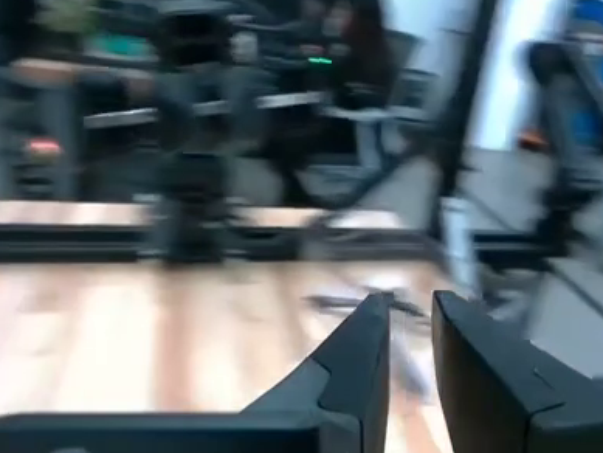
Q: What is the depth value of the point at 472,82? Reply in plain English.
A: The point at 472,82 appears at a camera distance of 69.0 cm.
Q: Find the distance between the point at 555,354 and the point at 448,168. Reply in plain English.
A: The vector from the point at 555,354 to the point at 448,168 has a length of 176.5 cm.
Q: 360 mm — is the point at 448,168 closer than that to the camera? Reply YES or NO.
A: NO
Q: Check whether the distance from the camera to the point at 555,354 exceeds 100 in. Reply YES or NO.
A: NO
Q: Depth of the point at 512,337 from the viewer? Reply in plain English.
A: The depth of the point at 512,337 is 7.7 cm.
